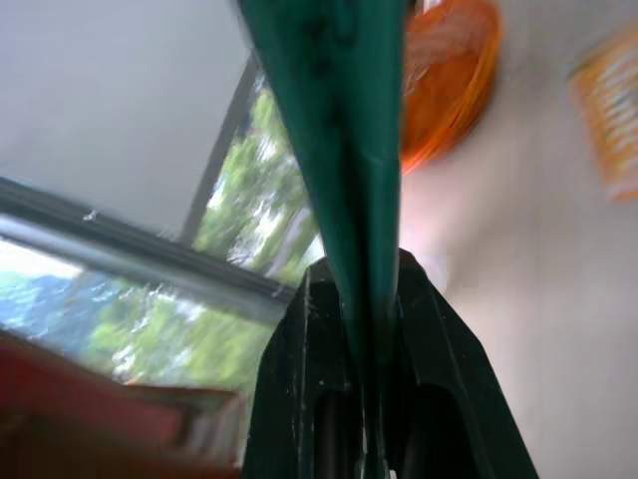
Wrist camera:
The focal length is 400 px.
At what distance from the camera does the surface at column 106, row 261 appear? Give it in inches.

It's 28.4 inches away.

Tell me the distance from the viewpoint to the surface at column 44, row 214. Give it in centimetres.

Maybe 67.6 centimetres.

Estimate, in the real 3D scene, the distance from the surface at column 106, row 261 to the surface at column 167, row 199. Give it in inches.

Close to 6.3 inches.

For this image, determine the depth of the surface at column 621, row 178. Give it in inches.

About 12.5 inches from the camera.

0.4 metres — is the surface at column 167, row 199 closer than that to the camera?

Nope.

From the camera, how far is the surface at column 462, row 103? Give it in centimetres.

45.3 centimetres.

